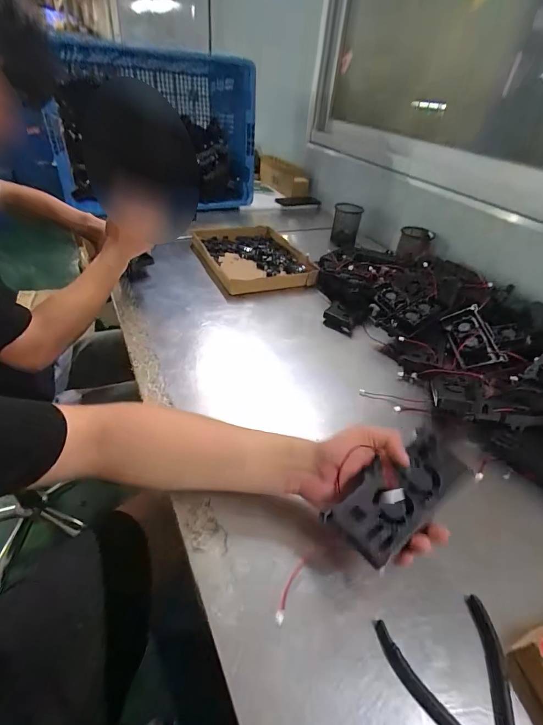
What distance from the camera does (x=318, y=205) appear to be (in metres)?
1.361

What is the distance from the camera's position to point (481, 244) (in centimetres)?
93.5

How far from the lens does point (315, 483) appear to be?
360mm

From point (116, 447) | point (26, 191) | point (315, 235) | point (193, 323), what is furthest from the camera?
point (315, 235)

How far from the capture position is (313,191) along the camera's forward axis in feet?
4.615

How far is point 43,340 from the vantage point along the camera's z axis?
56.9 centimetres

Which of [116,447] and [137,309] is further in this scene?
[137,309]

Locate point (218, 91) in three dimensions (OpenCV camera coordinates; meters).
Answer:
(-0.191, -0.976, 1.251)

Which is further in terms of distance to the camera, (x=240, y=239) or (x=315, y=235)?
(x=315, y=235)

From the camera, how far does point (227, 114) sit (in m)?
1.262

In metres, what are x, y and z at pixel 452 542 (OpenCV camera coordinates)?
(0.244, 0.243, 0.469)

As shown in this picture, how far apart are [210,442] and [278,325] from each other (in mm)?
350

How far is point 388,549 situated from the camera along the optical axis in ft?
1.004

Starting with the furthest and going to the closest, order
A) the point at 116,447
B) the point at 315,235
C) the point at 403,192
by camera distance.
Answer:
the point at 315,235, the point at 403,192, the point at 116,447

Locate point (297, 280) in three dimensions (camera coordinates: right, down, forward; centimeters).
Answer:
(6.0, -19.2, 81.6)

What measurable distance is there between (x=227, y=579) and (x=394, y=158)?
1133 mm

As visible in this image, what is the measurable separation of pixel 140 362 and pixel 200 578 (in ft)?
1.131

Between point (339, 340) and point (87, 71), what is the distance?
133.2 cm

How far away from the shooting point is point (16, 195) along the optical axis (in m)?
0.788

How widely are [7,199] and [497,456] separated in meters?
1.086

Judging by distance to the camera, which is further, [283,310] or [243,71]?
[243,71]

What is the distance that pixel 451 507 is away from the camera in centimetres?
48.2

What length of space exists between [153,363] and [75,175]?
31.98 inches
